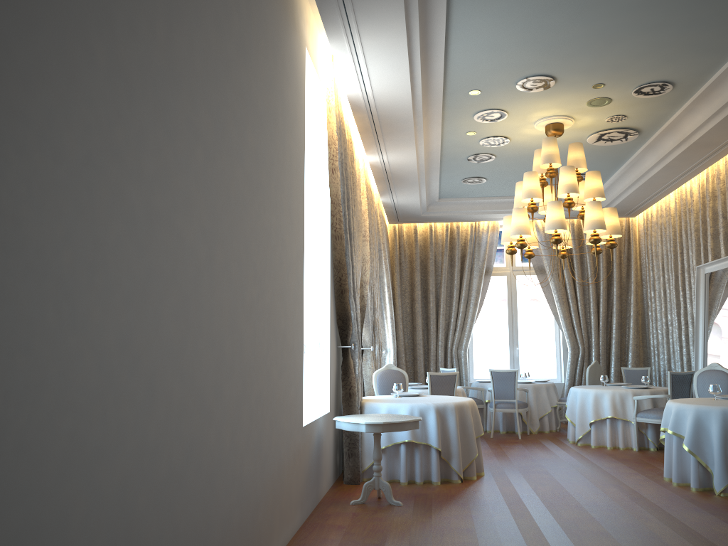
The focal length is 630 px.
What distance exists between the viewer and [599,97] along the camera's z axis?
7.38 meters

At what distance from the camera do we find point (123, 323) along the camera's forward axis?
2.18m

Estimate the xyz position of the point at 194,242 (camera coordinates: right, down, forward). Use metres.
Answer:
(-0.77, -0.14, 2.86)

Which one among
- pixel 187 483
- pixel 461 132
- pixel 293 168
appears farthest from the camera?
pixel 461 132

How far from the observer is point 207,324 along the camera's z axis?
118 inches

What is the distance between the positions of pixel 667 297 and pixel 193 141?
10499mm

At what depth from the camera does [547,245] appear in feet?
41.9

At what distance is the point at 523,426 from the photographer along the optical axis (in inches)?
430

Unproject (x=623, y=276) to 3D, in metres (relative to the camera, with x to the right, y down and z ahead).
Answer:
(5.24, 0.08, 12.74)

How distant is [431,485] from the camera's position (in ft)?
21.4

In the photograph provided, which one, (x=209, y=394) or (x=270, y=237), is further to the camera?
(x=270, y=237)

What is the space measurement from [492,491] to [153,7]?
5.36m

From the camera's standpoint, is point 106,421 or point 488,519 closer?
point 106,421

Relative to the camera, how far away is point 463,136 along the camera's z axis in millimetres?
8655

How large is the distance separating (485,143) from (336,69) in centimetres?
296

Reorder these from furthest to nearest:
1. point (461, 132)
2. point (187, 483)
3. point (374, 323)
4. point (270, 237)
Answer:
point (374, 323) → point (461, 132) → point (270, 237) → point (187, 483)

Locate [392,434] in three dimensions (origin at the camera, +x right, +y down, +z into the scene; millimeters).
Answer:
(307, 1716, 6719)

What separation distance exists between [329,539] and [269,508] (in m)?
0.81

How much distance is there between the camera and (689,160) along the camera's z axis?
352 inches

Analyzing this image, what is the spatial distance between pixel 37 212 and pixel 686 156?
8.96m

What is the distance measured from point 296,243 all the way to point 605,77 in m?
4.10

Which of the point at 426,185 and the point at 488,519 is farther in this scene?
the point at 426,185

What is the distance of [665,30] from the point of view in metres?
5.85
